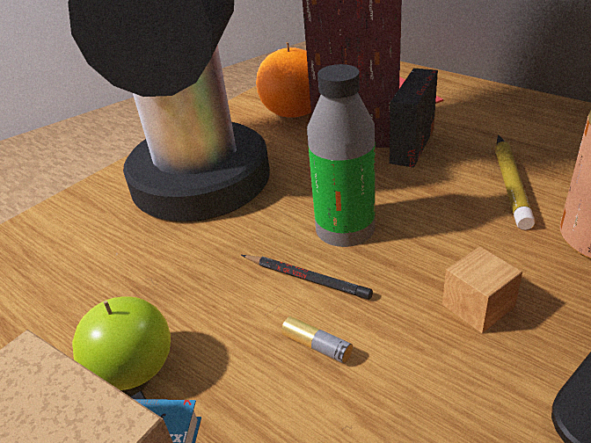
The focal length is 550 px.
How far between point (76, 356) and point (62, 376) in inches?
5.46

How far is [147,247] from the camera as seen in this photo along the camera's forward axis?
48.8cm

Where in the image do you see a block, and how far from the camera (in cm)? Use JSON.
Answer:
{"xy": [481, 288], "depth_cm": 36.2}

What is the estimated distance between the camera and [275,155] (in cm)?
59.3

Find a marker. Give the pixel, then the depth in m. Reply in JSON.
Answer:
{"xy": [514, 185], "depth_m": 0.487}

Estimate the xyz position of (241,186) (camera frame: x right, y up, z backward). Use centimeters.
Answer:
(-4.9, 3.2, -50.7)

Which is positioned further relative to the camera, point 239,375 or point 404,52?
point 404,52

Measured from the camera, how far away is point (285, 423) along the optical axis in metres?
0.339

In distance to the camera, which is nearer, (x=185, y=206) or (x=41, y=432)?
(x=41, y=432)

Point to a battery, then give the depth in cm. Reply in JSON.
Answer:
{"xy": [317, 339], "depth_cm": 37.2}

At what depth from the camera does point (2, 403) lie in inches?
8.25

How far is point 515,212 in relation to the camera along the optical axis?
46.3cm

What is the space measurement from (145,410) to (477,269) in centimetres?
25.4

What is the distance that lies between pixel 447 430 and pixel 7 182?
7.430 ft

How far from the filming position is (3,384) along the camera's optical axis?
217 mm

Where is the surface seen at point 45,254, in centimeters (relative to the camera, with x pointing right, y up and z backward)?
(-21.9, -2.9, -49.3)

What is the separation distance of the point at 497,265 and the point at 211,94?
0.274 meters

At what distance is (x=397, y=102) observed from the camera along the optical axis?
1.687 feet

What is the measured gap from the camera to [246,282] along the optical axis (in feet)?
1.447
